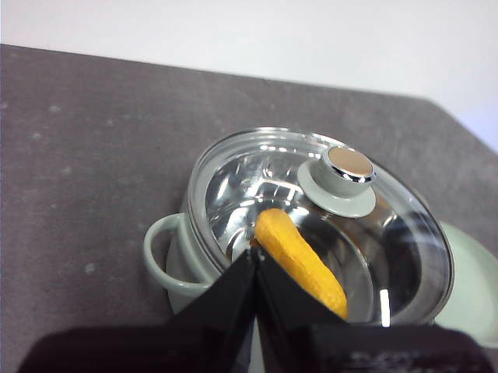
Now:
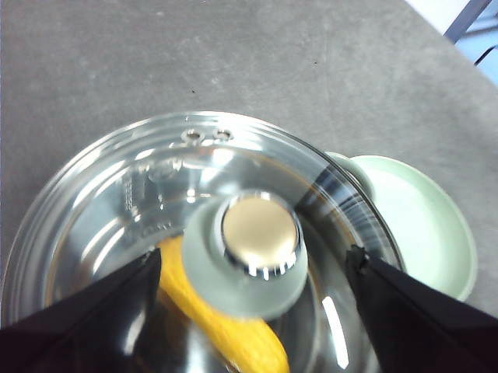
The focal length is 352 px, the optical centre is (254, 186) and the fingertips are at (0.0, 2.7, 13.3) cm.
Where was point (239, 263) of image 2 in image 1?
[339, 171]
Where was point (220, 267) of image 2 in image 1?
[322, 187]
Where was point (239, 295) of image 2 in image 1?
[331, 201]
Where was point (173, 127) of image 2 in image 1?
[290, 135]
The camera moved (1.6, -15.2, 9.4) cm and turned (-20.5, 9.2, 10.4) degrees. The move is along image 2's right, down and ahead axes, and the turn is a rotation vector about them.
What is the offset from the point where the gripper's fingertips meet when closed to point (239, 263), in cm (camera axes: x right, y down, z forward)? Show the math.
Match in image 1: (339, 171)
Lens distortion: small
With the camera's turn undone = (339, 171) rotated by (20.5, -9.2, -10.4) degrees = (269, 28)
Shift in y = 28 - 263 = -235 px
Pixels from centre = 28 - 186 = -158 px
Depth = (focal length * move down - pixels from centre * move ahead) / shift = (352 * (-15.2) - (-158) * 9.4) / (-235) = (-5350.4 - (-1485.2)) / (-235) = -3865.2 / (-235) = 16.4 cm
Right of the camera = (x - centre x) * depth / focal length = (239 - 254) * 16.4 / 352 = -0.7 cm
Down from the camera = (y - centre y) * depth / focal length = (263 - 186) * 16.4 / 352 = 3.6 cm
Offset = (right, down, depth) - fingertips = (-0.7, 3.6, 16.4) - (0.0, 2.7, 13.3) = (-0.7, 0.9, 3.1) cm
Would closing now pinch that exact spot? no
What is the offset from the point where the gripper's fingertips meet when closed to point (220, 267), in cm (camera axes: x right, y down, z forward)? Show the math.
Match in image 1: (322, 187)
Lens distortion: small
With the camera's turn undone = (322, 187) rotated by (20.5, -9.2, -10.4) degrees = (254, 49)
Shift in y = 49 - 267 = -218 px
Pixels from centre = 49 - 186 = -137 px
Depth = (focal length * move down - pixels from centre * move ahead) / shift = (352 * (-15.2) - (-137) * 9.4) / (-218) = (-5350.4 - (-1287.8)) / (-218) = -4062.6 / (-218) = 18.6 cm
Right of the camera = (x - centre x) * depth / focal length = (220 - 254) * 18.6 / 352 = -1.8 cm
Down from the camera = (y - centre y) * depth / focal length = (267 - 186) * 18.6 / 352 = 4.3 cm
Offset = (right, down, depth) - fingertips = (-1.8, 4.3, 18.6) - (0.0, 2.7, 13.3) = (-1.8, 1.6, 5.3) cm
Would closing now pinch that exact spot? no
